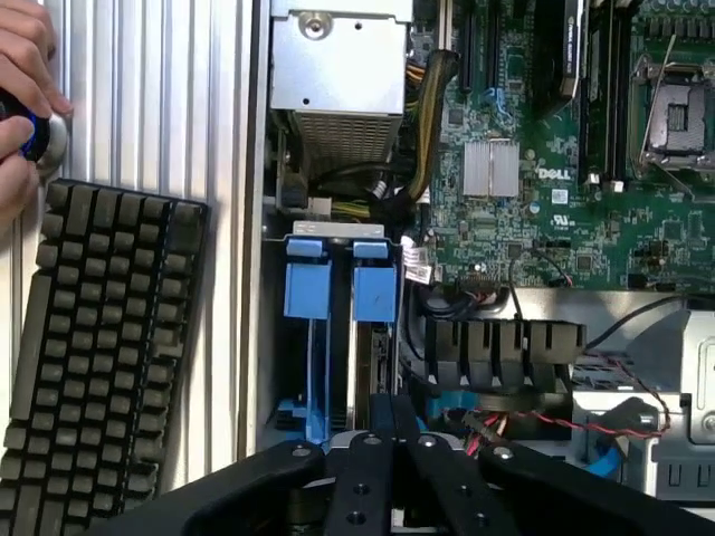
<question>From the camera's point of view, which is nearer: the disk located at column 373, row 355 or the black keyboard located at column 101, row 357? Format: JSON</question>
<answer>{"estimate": "disk"}</answer>
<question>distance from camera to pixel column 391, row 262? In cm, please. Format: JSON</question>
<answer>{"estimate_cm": 22.4}</answer>
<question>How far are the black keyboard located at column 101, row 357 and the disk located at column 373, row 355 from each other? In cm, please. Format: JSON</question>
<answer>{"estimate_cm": 23.9}</answer>
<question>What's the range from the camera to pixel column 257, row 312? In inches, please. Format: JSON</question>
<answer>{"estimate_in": 8.0}</answer>
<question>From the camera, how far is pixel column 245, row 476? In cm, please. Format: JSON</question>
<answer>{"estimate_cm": 9.1}</answer>
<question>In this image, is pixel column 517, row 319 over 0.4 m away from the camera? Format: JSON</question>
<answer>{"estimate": false}</answer>
